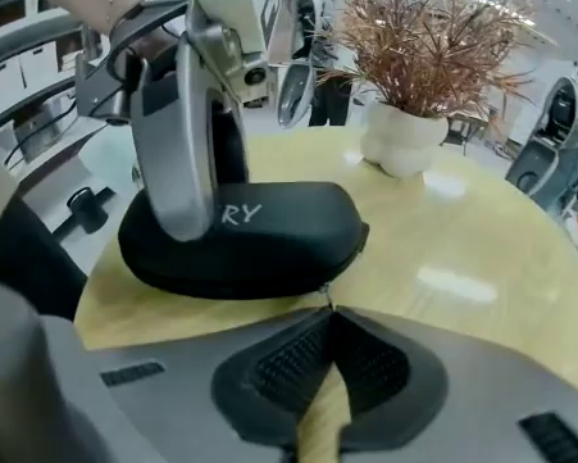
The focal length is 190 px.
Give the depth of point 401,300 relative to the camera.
11.3 cm
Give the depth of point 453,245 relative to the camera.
13.5 cm
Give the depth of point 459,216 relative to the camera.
15.7 cm
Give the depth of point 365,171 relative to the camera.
21.9 cm
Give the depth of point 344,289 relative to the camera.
12.4 cm
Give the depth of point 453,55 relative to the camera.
8.1 cm
